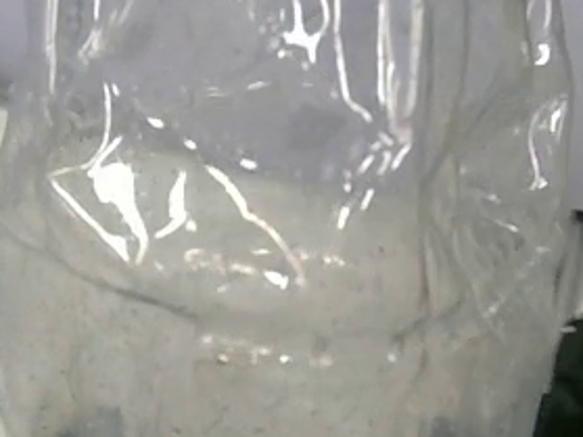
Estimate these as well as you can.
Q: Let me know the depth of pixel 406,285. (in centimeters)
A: 8.6 cm, roughly.
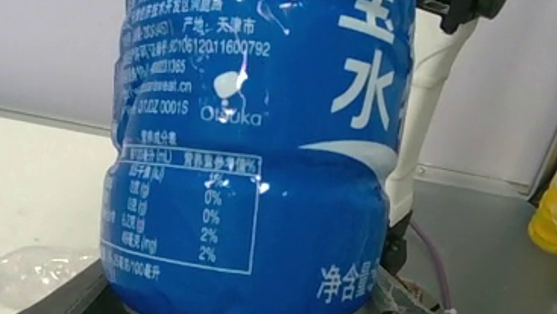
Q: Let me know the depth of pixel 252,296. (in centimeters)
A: 9.4 cm, roughly.
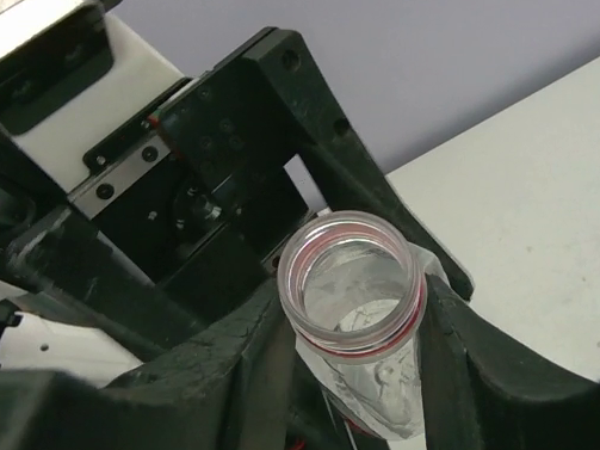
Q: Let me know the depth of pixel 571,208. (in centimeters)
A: 58.8 cm, roughly.
